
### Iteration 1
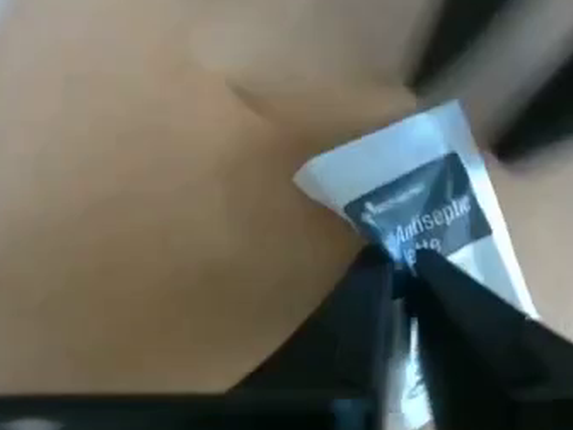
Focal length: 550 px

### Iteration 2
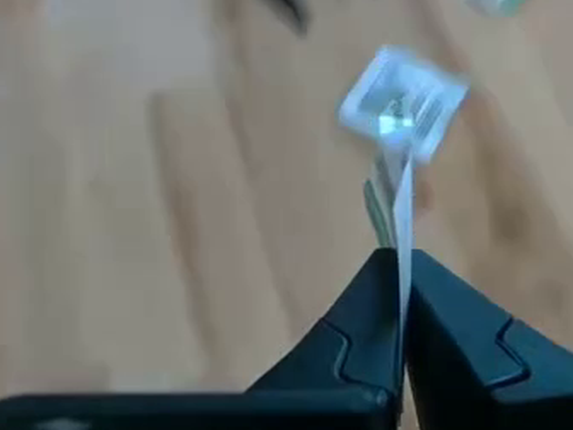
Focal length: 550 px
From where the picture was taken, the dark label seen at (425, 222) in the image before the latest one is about 103 millimeters away.
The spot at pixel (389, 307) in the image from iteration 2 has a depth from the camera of 80 millimeters.

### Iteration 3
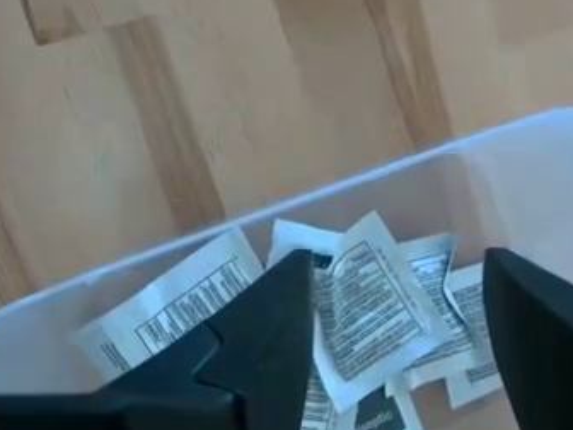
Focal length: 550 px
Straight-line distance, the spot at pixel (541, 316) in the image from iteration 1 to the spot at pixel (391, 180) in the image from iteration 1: 50 millimeters.
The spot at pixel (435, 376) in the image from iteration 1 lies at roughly 93 millimeters from the camera.

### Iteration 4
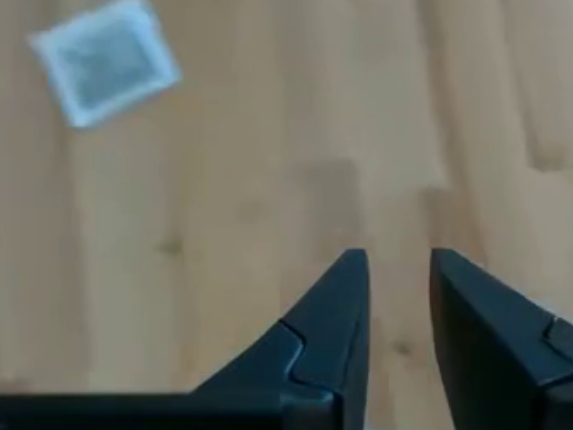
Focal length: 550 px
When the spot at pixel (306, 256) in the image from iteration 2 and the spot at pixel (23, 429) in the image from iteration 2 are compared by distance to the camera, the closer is the spot at pixel (23, 429) in the image from iteration 2.
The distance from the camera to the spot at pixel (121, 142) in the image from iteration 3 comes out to 217 millimeters.
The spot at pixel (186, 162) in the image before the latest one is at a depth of 220 millimeters.
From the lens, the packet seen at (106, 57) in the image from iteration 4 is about 287 millimeters away.
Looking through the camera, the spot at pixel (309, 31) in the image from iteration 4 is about 279 millimeters away.
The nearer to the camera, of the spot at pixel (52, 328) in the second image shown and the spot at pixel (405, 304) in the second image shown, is the spot at pixel (405, 304) in the second image shown.
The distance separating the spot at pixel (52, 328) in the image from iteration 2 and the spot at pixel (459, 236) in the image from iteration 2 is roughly 203 millimeters.
